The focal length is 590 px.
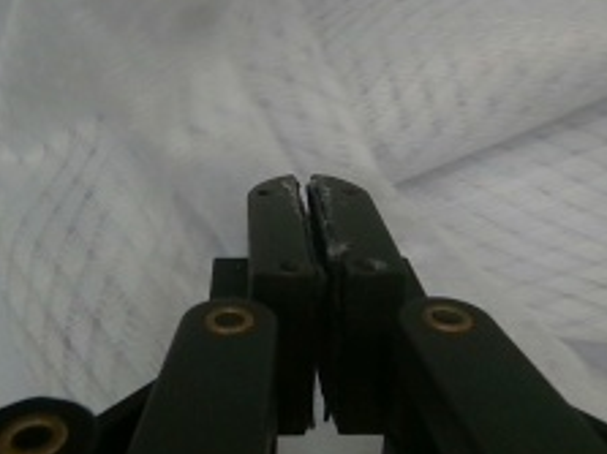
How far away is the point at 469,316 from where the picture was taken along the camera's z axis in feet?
0.239

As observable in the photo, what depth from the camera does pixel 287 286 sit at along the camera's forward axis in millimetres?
79

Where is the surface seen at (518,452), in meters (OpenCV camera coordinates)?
(0.019, 0.020, 0.054)

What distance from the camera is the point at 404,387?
7.3 cm

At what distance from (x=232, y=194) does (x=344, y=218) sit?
4.5cm

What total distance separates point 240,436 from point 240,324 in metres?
0.019

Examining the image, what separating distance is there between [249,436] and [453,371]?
0.91 inches

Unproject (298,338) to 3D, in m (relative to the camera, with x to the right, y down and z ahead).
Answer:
(-0.001, 0.015, 0.080)

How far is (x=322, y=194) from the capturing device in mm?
100

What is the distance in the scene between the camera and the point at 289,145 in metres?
0.140

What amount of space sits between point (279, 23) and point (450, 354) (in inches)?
4.68

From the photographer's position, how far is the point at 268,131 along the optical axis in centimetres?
14.2

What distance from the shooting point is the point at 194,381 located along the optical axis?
6.1cm

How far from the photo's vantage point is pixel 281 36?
15.9 centimetres

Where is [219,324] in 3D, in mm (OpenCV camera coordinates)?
(-10, 12, 71)

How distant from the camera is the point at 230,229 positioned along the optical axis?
5.06 inches
